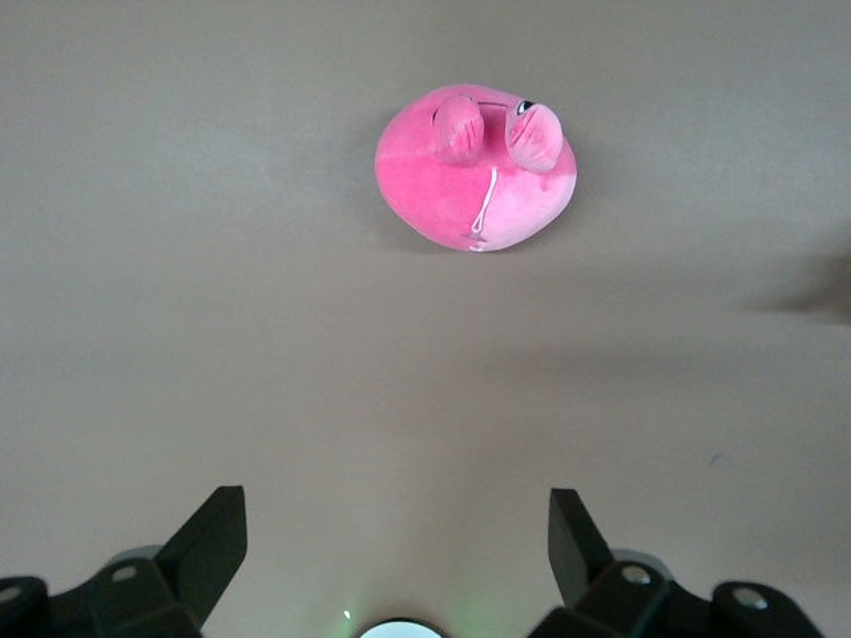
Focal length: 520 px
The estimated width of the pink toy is 182 mm.
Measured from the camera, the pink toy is 421 mm away.
